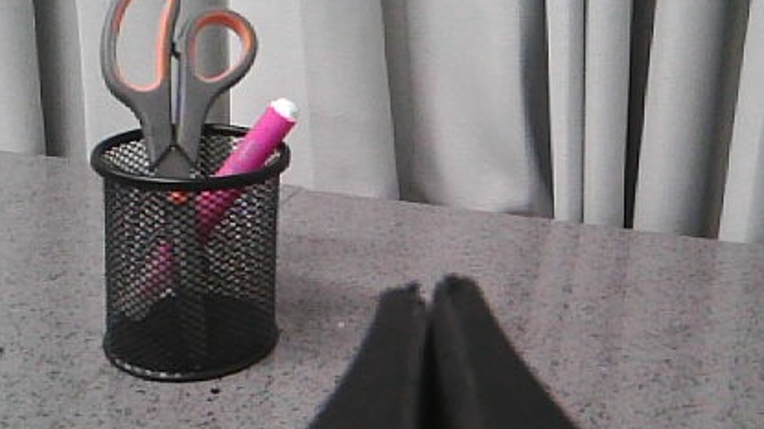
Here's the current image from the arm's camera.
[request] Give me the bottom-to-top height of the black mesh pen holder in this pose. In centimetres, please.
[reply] 8.9cm
